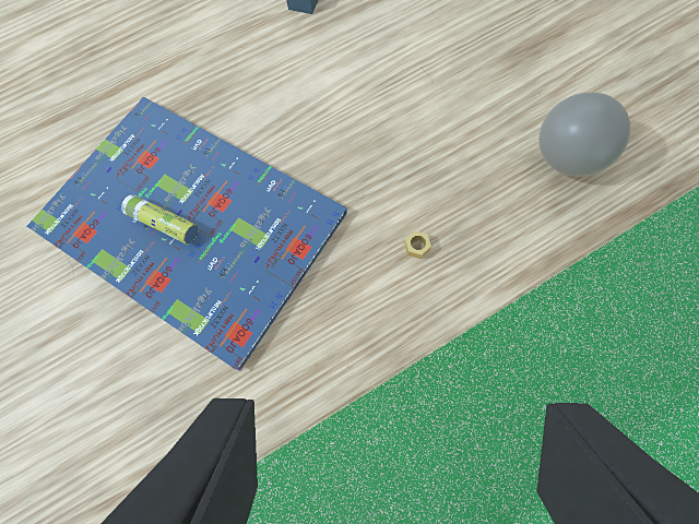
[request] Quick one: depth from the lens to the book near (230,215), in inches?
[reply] I'd say 15 in.
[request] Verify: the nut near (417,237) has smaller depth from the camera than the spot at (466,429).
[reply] Yep.
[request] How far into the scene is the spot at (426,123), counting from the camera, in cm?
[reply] About 41 cm.
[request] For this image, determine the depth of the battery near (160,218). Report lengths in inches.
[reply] Maybe 14 in.
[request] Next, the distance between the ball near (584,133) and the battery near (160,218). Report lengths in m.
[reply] It's about 0.34 m.
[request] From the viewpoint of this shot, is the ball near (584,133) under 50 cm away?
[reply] Yep.
